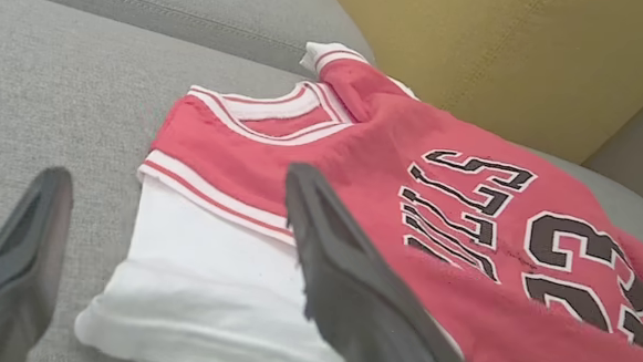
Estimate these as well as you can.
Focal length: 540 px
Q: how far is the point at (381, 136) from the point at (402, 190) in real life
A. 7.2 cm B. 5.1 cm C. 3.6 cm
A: C. 3.6 cm
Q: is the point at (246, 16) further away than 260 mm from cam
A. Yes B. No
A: A. Yes
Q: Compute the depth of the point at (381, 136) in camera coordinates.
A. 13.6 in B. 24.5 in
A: A. 13.6 in
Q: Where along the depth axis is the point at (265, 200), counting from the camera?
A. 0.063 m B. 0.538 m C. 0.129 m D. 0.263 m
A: D. 0.263 m
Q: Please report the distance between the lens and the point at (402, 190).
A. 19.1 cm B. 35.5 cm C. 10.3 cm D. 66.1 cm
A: B. 35.5 cm
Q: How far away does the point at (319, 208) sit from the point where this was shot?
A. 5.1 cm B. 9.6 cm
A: B. 9.6 cm
